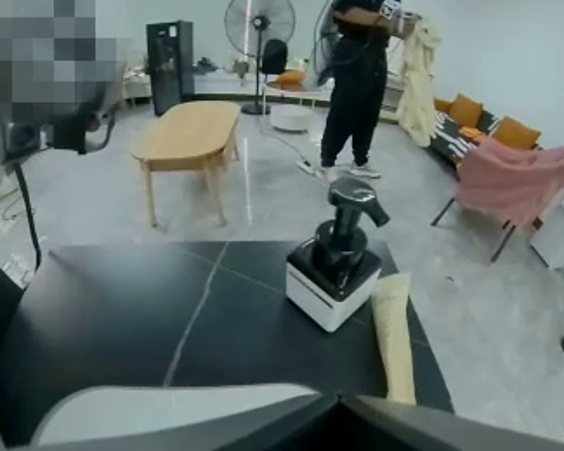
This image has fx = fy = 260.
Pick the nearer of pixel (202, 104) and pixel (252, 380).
Pixel (252, 380), I think.

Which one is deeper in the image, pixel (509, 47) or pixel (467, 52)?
Looks like pixel (467, 52).

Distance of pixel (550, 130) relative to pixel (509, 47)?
approx 1.2 meters

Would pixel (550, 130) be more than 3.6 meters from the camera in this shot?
no

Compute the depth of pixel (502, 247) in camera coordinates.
Estimated at 1.4 meters.

